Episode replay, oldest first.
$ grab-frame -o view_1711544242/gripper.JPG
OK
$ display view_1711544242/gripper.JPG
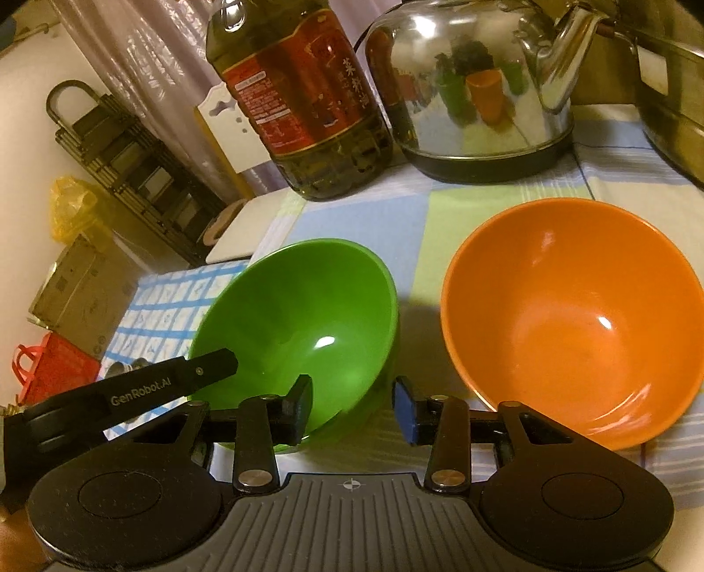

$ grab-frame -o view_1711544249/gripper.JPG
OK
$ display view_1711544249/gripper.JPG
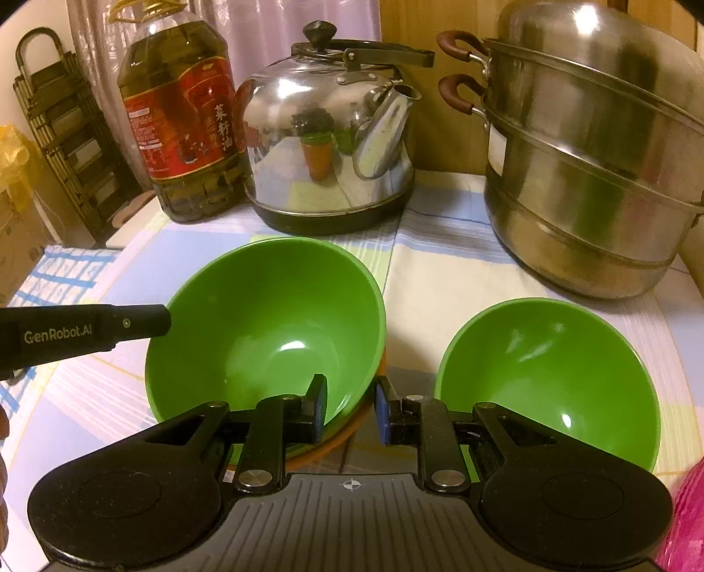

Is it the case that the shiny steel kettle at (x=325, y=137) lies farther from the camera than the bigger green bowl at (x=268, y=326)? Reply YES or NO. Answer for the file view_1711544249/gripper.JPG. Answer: YES
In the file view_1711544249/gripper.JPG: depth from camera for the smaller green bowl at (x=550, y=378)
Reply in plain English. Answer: The picture puts the smaller green bowl at (x=550, y=378) at a depth of 20.6 cm.
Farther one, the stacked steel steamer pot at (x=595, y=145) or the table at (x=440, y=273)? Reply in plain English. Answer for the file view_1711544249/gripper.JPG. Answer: Comparing how far the stacked steel steamer pot at (x=595, y=145) and the table at (x=440, y=273) are from the camera, the farther is the table.
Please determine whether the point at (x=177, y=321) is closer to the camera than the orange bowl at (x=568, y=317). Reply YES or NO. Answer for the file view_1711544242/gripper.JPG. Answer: NO
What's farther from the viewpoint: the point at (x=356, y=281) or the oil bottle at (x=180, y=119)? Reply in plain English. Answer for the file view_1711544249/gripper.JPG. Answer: Of the point at (x=356, y=281) and the oil bottle at (x=180, y=119), the camera is farther from the oil bottle at (x=180, y=119).
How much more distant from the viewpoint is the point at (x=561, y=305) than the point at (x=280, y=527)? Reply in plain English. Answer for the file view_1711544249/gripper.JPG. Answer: Subtracting the depth of the point at (x=280, y=527) from that of the point at (x=561, y=305) gives 14.6 cm.
